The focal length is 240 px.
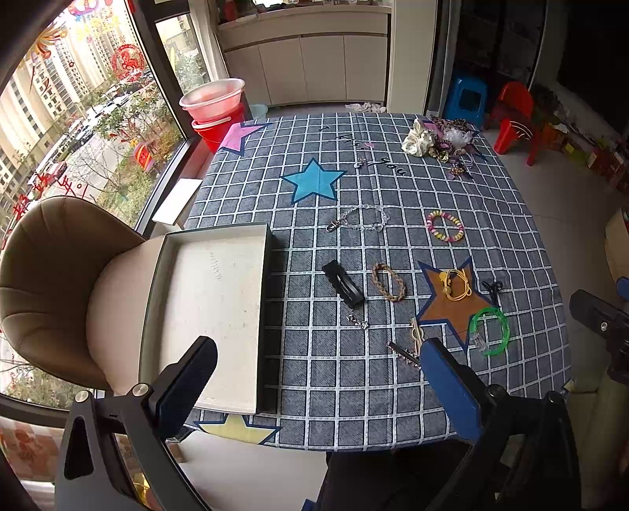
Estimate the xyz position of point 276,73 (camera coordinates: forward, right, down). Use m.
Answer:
(1.312, -0.290, -1.407)

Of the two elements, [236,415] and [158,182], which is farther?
[158,182]

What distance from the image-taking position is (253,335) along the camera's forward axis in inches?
13.28

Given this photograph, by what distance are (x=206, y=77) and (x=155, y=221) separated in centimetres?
123.3

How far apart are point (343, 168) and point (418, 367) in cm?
40.0

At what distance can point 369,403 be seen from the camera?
28.5cm

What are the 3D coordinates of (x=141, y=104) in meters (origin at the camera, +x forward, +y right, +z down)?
(0.819, -0.950, -0.886)

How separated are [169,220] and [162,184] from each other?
0.348m

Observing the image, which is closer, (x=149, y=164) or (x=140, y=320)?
(x=140, y=320)

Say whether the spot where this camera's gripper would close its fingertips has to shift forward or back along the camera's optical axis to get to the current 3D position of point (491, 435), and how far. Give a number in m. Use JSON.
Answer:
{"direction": "back", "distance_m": 0.085}

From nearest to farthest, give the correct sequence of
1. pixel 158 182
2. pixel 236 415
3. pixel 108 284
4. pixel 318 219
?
1. pixel 236 415
2. pixel 318 219
3. pixel 108 284
4. pixel 158 182

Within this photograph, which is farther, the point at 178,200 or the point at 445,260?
the point at 178,200

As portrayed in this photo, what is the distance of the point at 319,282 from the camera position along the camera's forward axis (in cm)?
36.9

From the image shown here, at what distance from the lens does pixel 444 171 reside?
1.505 ft

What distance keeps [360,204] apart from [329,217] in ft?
0.204

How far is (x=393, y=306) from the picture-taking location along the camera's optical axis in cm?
34.1

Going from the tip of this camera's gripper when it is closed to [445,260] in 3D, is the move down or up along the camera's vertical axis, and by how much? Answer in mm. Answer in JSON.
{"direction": "up", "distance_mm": 48}

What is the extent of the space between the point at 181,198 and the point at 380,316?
1105 mm

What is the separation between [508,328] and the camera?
0.291 meters

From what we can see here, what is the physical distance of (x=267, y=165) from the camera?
505 millimetres

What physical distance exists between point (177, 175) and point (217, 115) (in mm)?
424

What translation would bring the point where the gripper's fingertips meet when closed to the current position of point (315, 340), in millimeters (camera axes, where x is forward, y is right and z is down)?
(201, -2, 66)

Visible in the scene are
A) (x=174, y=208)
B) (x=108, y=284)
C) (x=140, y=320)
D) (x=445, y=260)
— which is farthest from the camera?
(x=174, y=208)

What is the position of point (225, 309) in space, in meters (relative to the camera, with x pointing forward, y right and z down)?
(0.357, -0.143, 0.064)

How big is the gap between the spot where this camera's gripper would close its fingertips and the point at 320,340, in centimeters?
21.1

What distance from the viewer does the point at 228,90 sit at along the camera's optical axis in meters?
1.138

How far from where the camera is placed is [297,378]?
309 millimetres
